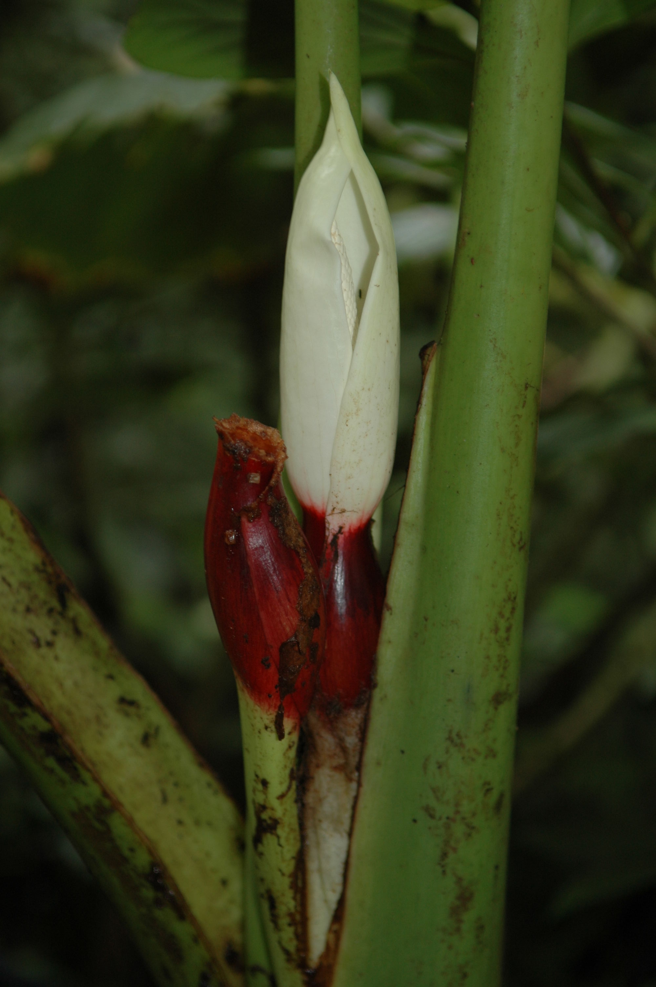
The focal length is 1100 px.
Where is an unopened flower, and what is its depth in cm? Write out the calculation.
Location: (342, 470)
Opposite edges: (329, 960), (336, 83)
Size in pixels = √((336 - 329)² + (960 - 83)²) = 877 px
Actual size ≈ 20.7 cm
Depth = focal length × actual size / size in pixels = 1100 × 20.7 / 877 = 26.0 cm
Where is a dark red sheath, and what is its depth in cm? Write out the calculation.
Location: (261, 572)
Opposite edges: (235, 414), (282, 734)
Size in pixels = √((282 - 235)² + (734 - 414)²) = 323 px
Actual size ≈ 7.2 cm
Depth = focal length × actual size / size in pixels = 1100 × 7.2 / 323 = 24.5 cm
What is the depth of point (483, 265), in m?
0.24
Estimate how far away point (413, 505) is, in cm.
25.2
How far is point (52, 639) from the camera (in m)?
0.26
